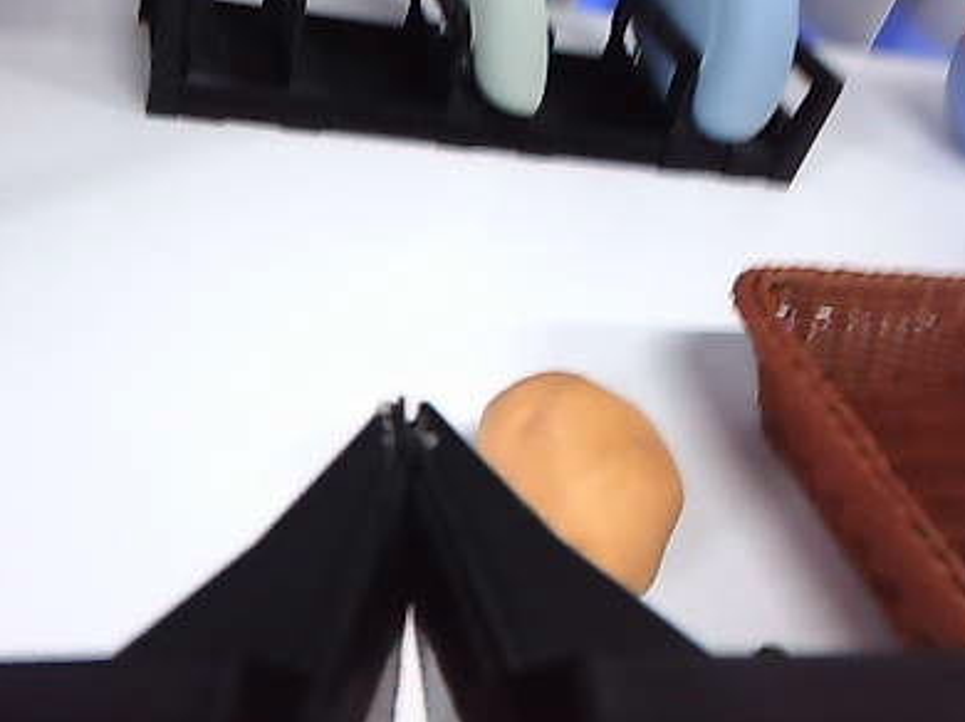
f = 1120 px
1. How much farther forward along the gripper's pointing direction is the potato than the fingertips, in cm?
approximately 19.6 centimetres
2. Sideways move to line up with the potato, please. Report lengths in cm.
right 5.8 centimetres
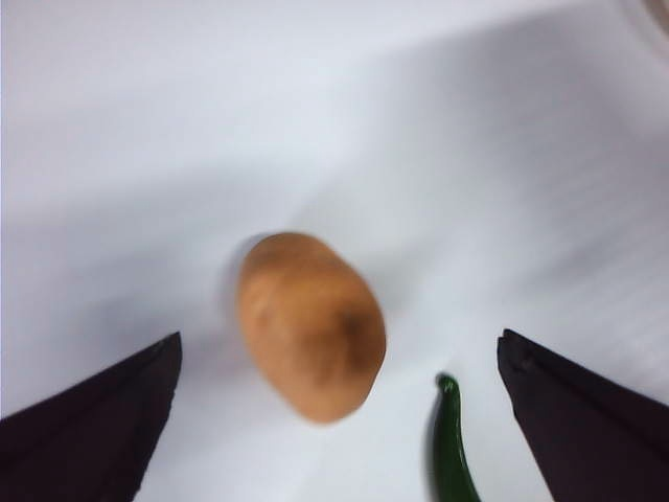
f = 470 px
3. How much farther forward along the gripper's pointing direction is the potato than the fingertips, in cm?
approximately 6.4 centimetres
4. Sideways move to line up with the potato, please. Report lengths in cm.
left 1.3 centimetres
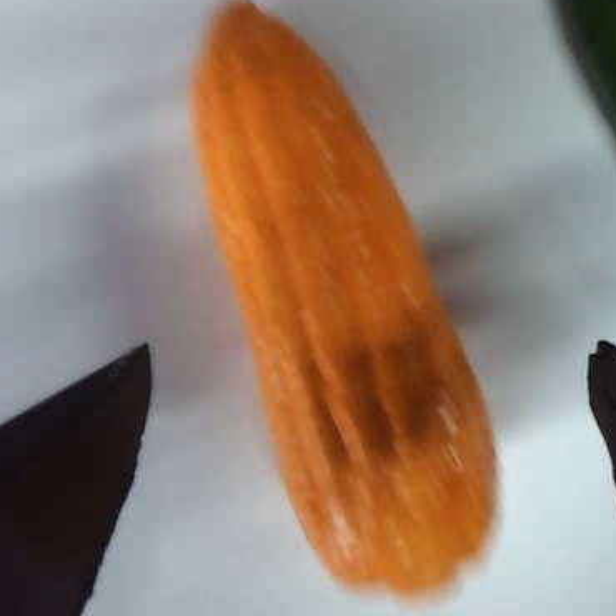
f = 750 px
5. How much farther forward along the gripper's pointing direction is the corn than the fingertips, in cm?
approximately 2.2 centimetres
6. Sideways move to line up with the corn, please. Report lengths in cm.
left 0.7 centimetres
